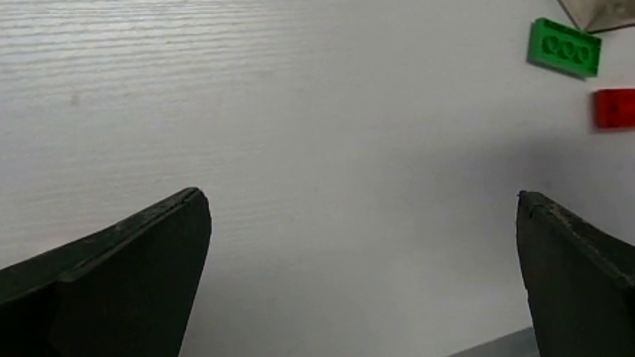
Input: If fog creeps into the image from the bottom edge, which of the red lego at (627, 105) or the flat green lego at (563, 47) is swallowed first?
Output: the red lego
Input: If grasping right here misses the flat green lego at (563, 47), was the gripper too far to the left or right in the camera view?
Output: left
